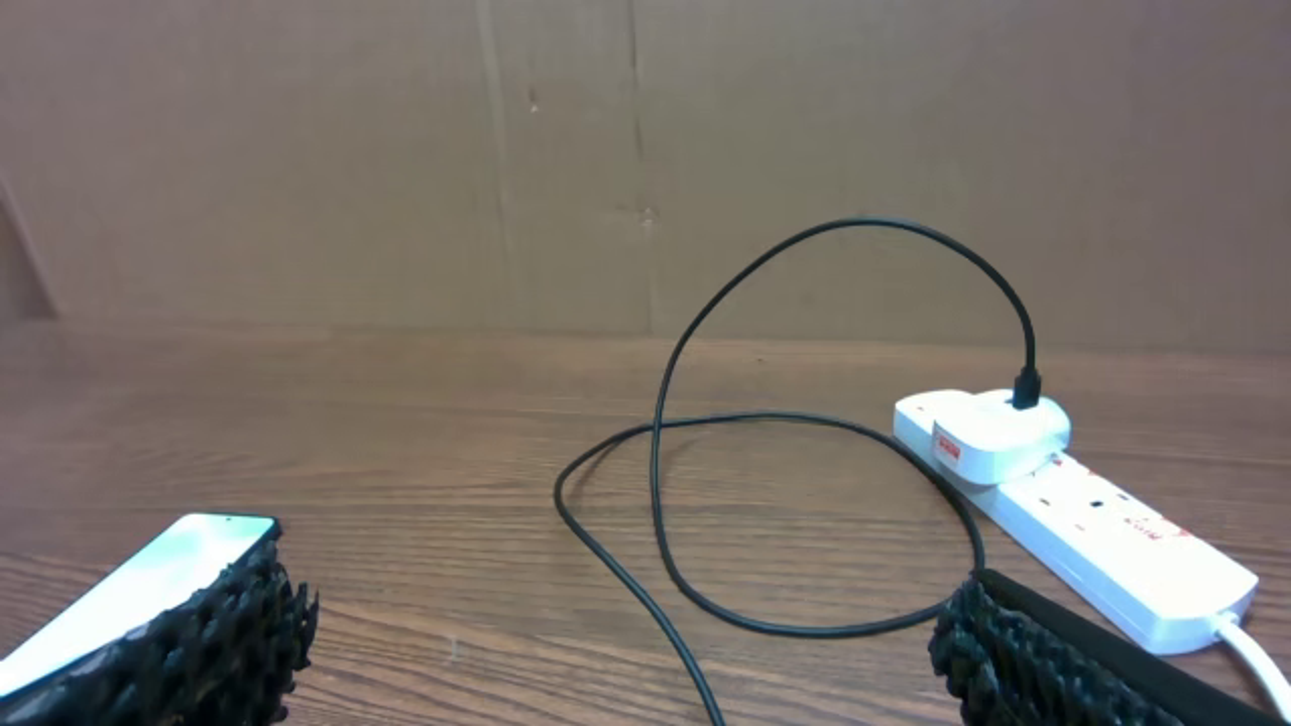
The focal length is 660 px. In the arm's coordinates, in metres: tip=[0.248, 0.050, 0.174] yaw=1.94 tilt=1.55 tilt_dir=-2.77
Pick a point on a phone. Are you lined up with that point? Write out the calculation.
Phone: at (204, 543)
Going straight down, the gripper lands: below the picture
Error right in the picture ~ -0.283 m
Error up in the picture ~ 0.236 m
Picture right, in the arm's axes = (cos(yaw), sin(yaw)) = (cos(1.94), sin(1.94)) = (-0.361, 0.933)
Picture up, in the arm's axes = (-sin(yaw), cos(yaw)) = (-0.933, -0.361)
Move = error right * picture right + error up * picture up = -0.283 * (-0.361, 0.933) + 0.236 * (-0.933, -0.361) = (-0.118, -0.349) m
New position = tip + move = (0.248, 0.050) + (-0.118, -0.349) = (0.130, -0.299) m
Distance to move = sqrt((-0.118)**2 + (-0.349)**2) = 0.368 m
Lined up (within 0.02 m)? 0.368 >= 0.02, so no
